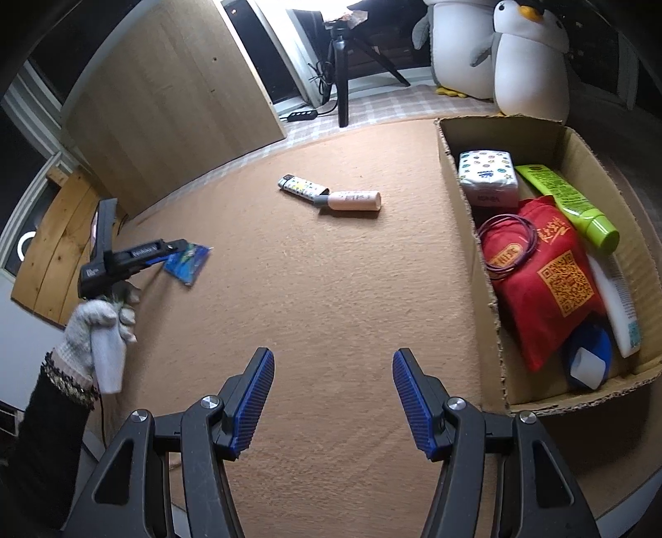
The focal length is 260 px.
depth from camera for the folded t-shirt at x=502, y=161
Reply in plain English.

No folded t-shirt in view, so I can't say.

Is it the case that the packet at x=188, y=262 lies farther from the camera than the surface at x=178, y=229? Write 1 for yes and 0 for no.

0

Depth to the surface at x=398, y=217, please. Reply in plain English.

In camera coordinates, the surface at x=398, y=217 has a depth of 242 mm.

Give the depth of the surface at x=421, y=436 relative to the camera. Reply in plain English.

The surface at x=421, y=436 appears at a camera distance of 71 mm.

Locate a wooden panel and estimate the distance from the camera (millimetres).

x=173, y=103, 325 mm

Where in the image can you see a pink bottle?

x=355, y=201

